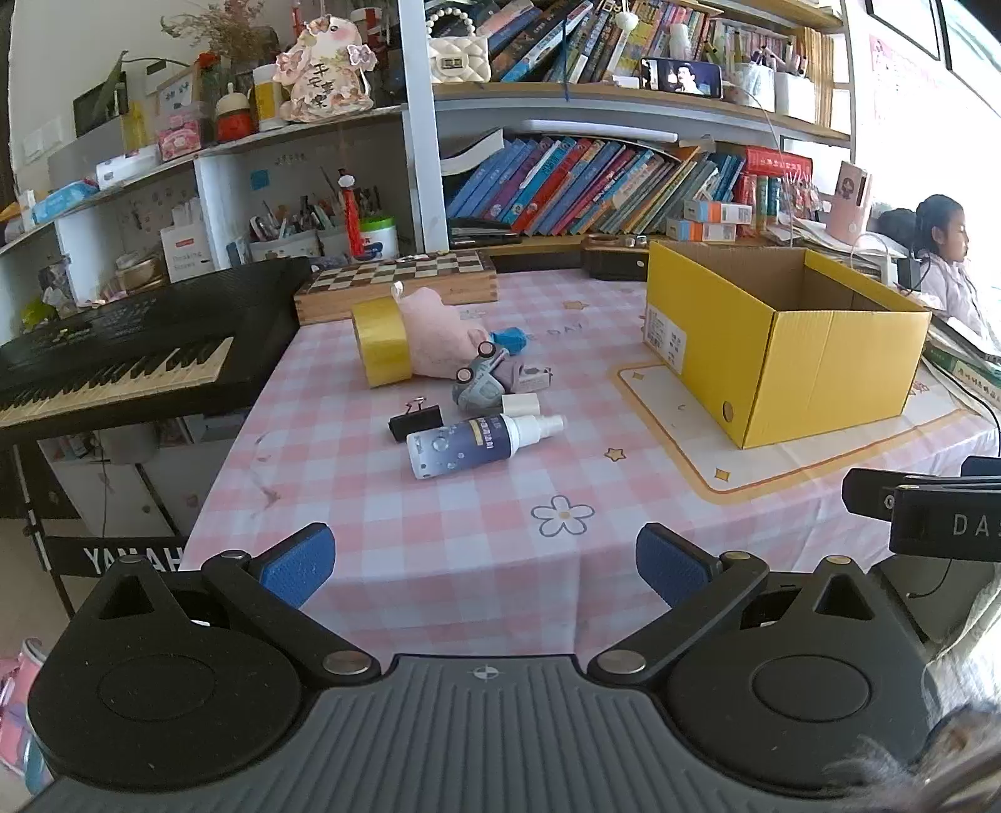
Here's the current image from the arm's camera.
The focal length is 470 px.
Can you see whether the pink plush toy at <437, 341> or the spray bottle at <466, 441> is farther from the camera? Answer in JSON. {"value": "pink plush toy"}
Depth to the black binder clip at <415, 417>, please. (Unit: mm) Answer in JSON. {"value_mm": 376}
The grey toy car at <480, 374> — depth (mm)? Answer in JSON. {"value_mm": 381}
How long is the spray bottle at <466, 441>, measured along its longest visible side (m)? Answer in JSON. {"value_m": 0.121}
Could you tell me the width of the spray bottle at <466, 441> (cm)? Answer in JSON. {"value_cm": 3.4}
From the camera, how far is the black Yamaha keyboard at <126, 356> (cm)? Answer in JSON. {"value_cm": 56.3}
